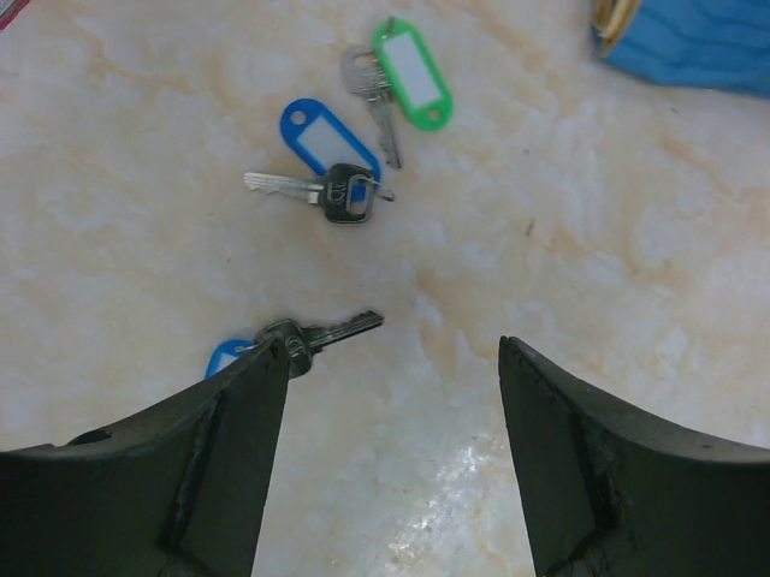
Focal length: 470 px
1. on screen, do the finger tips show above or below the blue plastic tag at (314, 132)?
Below.
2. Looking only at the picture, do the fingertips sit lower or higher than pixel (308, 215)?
Lower.
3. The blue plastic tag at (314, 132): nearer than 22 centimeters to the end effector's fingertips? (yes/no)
Yes.
